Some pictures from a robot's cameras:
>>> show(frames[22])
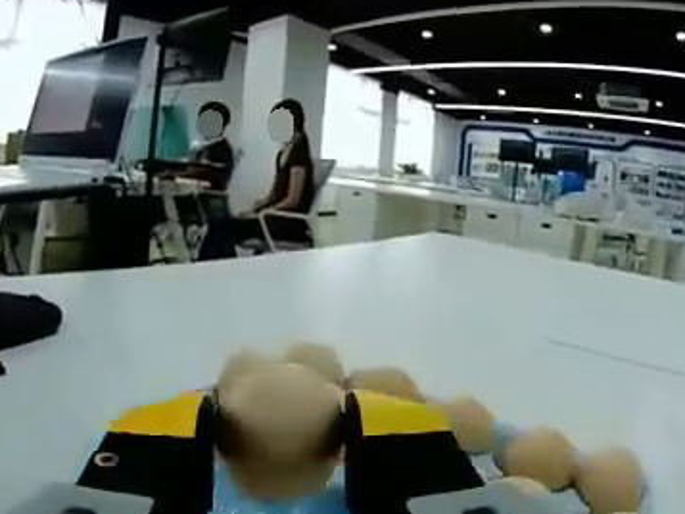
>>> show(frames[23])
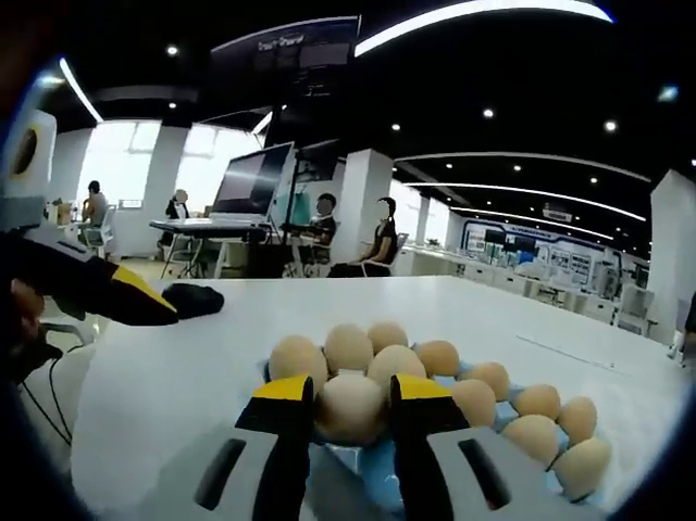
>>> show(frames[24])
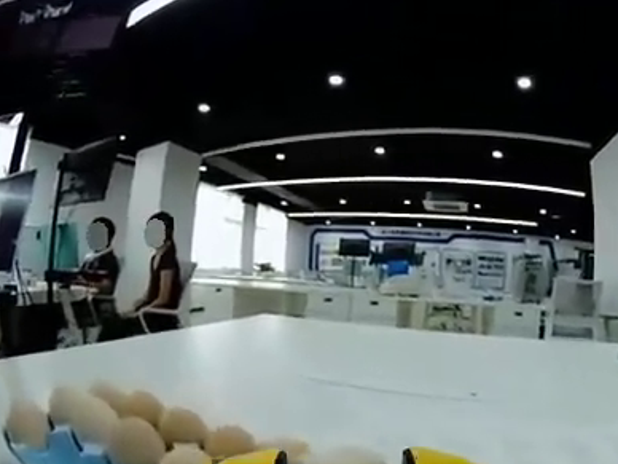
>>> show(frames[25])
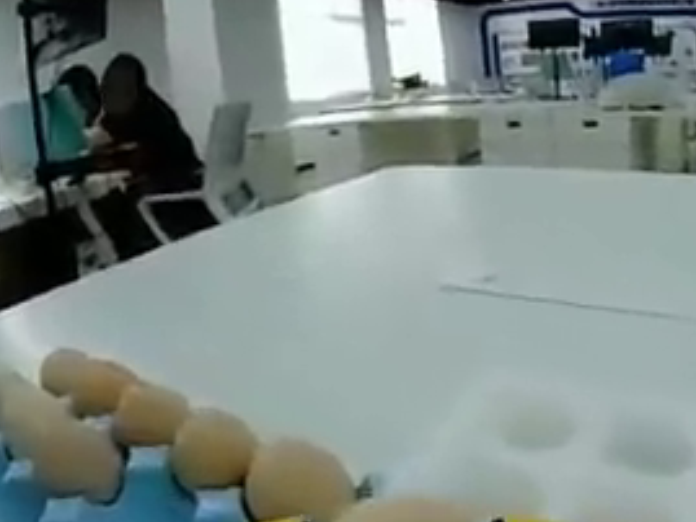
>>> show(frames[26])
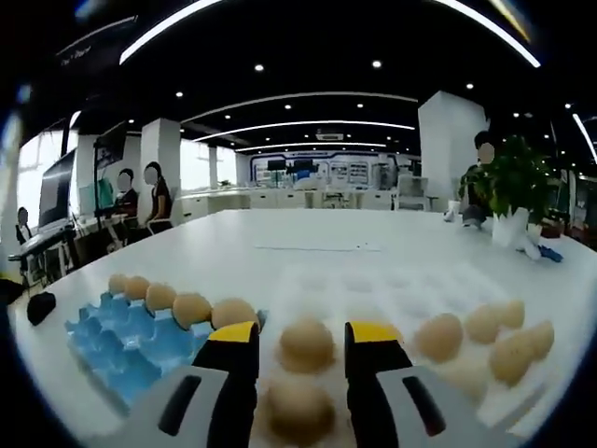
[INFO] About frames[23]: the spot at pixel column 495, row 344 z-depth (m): 0.303
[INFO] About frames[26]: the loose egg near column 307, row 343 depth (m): 0.112
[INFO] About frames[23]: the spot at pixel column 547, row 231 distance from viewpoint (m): 4.410
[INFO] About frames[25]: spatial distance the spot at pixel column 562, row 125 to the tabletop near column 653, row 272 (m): 2.256
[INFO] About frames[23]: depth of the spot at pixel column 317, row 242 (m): 2.314
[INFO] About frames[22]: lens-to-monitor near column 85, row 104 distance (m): 0.567
